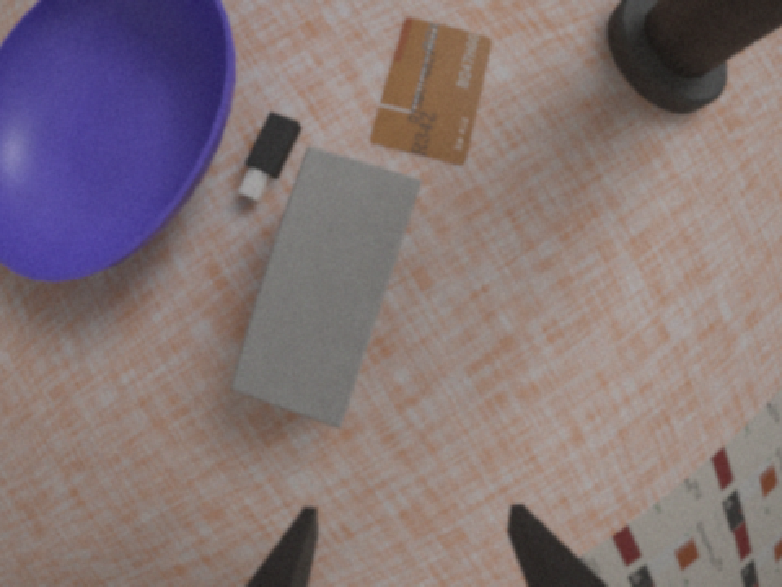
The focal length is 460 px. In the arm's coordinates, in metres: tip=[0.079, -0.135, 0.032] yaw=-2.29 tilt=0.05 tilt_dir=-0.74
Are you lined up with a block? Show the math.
Block: pixel (325, 286)
Going straight down, the gripper lands at: (402, 429)
Error right in the picture ≈ -0.035 m
Error up in the picture ≈ 0.077 m
Picture right, in the arm's axes = (cos(yaw), sin(yaw)) = (cos(-2.29), sin(-2.29)) = (-0.659, -0.752)
Picture up, in the arm's axes = (-sin(yaw), cos(yaw)) = (0.752, -0.659)
Move = error right * picture right + error up * picture up = -0.035 * (-0.659, -0.752) + 0.077 * (0.752, -0.659) = (0.081, -0.024) m
Target = tip + move = (0.079, -0.135) + (0.081, -0.024) = (0.160, -0.159) m
Length of the move = sqrt(0.081^2 + (-0.024)^2) = 0.084 m
Lined up (within 0.02 m)? 0.084 >= 0.02, so no
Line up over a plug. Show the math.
Plug: pixel (269, 154)
Going straight down, the gripper lands at: (402, 429)
Error right in the picture ≈ -0.072 m
Error up in the picture ≈ 0.147 m
Picture right, in the arm's axes = (cos(yaw), sin(yaw)) = (cos(-2.29), sin(-2.29)) = (-0.659, -0.752)
Picture up, in the arm's axes = (-sin(yaw), cos(yaw)) = (0.752, -0.659)
Move = error right * picture right + error up * picture up = -0.072 * (-0.659, -0.752) + 0.147 * (0.752, -0.659) = (0.158, -0.043) m
Target = tip + move = (0.079, -0.135) + (0.158, -0.043) = (0.237, -0.178) m
Length of the move = sqrt(0.158^2 + (-0.043)^2) = 0.164 m
Already lined up (within 0.02 m)? 0.164 >= 0.02, so no
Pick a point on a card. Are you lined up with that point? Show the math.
Card: pixel (432, 92)
Going straight down, the gripper lands at: (402, 429)
Error right in the picture ≈ 0.015 m
Error up in the picture ≈ 0.187 m
Picture right, in the arm's axes = (cos(yaw), sin(yaw)) = (cos(-2.29), sin(-2.29)) = (-0.659, -0.752)
Picture up, in the arm's axes = (-sin(yaw), cos(yaw)) = (0.752, -0.659)
Move = error right * picture right + error up * picture up = 0.015 * (-0.659, -0.752) + 0.187 * (0.752, -0.659) = (0.131, -0.135) m
Target = tip + move = (0.079, -0.135) + (0.131, -0.135) = (0.210, -0.270) m
Length of the move = sqrt(0.131^2 + (-0.135)^2) = 0.188 m
Lined up (within 0.02 m)? 0.188 >= 0.02, so no
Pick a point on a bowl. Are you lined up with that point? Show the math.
Bowl: pixel (95, 129)
Going straight down, the gripper lands at: (402, 429)
Error right in the picture ≈ -0.194 m
Error up in the picture ≈ 0.176 m
Picture right, in the arm's axes = (cos(yaw), sin(yaw)) = (cos(-2.29), sin(-2.29)) = (-0.659, -0.752)
Picture up, in the arm's axes = (-sin(yaw), cos(yaw)) = (0.752, -0.659)
Move = error right * picture right + error up * picture up = -0.194 * (-0.659, -0.752) + 0.176 * (0.752, -0.659) = (0.260, 0.030) m
Target = tip + move = (0.079, -0.135) + (0.260, 0.030) = (0.339, -0.105) m
Length of the move = sqrt(0.260^2 + 0.030^2) = 0.262 m
Lined up (within 0.02 m)? 0.262 >= 0.02, so no
